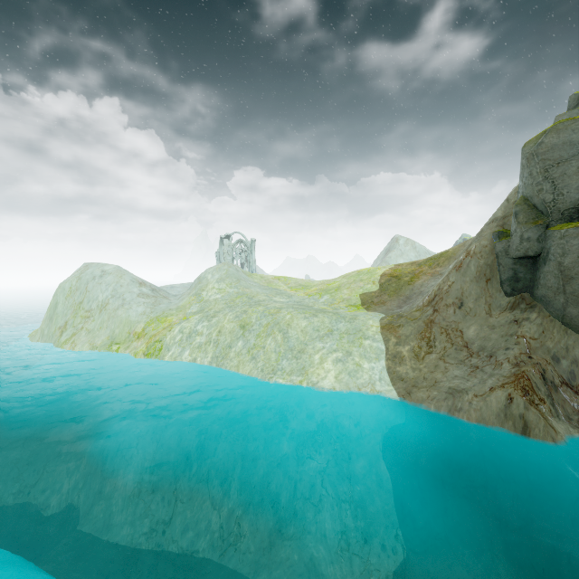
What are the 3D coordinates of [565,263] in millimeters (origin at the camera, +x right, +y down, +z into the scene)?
(12053, -1124, 12625)

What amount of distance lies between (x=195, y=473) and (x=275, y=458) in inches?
183

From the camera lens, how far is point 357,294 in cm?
2784

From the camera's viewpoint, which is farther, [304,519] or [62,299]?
[62,299]

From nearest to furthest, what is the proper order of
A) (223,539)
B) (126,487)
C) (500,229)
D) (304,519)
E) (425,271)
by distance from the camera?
(304,519) < (223,539) < (126,487) < (500,229) < (425,271)

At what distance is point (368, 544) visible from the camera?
11.2 m

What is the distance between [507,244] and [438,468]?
11655mm

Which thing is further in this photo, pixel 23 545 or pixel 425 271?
pixel 425 271

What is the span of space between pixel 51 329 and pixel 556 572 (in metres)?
41.6

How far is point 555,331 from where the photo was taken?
43.6ft

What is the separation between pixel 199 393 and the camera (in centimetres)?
1952

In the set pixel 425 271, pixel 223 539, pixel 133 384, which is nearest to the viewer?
pixel 223 539

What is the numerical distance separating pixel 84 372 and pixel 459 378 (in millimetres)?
28045

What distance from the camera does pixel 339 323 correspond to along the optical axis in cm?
2034

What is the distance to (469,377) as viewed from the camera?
1377 cm

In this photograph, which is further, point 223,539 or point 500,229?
point 500,229

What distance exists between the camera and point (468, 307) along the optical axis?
55.6ft

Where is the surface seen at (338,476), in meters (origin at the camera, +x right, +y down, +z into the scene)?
(2.16, 8.20, 12.71)

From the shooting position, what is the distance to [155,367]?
23047mm

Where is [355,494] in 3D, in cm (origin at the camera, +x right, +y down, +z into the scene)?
(280, 863, 1220)

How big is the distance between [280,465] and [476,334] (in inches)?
480

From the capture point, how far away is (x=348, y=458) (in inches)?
523

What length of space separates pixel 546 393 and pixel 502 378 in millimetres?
1562
